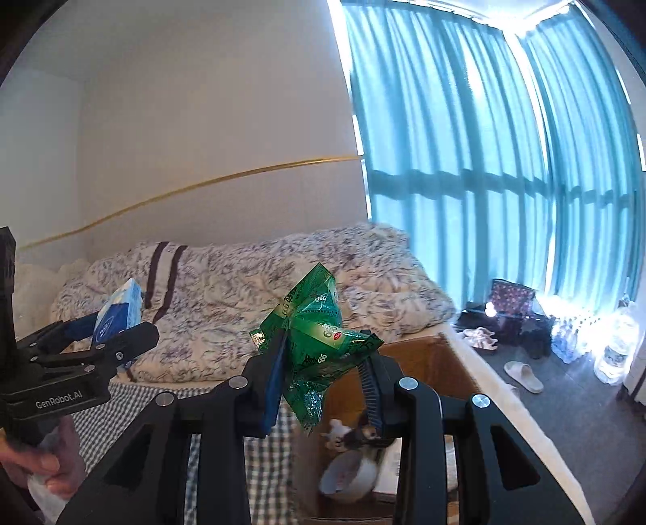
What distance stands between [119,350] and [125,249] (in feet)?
5.433

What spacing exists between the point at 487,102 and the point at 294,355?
194.6 centimetres

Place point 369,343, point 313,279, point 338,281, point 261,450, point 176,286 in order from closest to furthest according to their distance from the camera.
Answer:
1. point 369,343
2. point 313,279
3. point 261,450
4. point 338,281
5. point 176,286

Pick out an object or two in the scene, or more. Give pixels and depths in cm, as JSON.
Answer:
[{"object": "white bowl", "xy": [347, 476], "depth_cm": 26.3}, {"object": "tissue pack", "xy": [117, 315], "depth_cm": 13.5}, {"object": "crumpled green snack bag", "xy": [318, 335], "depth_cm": 10.2}, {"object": "open cardboard box", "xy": [439, 363], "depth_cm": 36.1}]

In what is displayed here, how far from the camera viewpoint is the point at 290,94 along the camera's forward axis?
1088 mm

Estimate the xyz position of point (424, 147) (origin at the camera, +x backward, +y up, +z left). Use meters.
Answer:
(-1.246, 0.727, -0.599)

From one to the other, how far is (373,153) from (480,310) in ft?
4.362

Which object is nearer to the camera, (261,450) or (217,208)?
(261,450)

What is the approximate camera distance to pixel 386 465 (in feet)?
0.771

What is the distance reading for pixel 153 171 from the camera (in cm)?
116.2

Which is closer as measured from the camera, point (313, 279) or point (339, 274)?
point (313, 279)

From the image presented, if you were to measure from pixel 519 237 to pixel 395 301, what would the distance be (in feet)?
5.179

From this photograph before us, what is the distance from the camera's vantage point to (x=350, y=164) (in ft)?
3.986

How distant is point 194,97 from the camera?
3.465 feet

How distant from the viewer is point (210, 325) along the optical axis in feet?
2.377

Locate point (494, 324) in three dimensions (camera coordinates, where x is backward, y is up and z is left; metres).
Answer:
(-1.345, -0.351, -1.138)

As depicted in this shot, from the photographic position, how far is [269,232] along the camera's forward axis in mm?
1293

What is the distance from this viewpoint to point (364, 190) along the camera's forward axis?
1257 mm
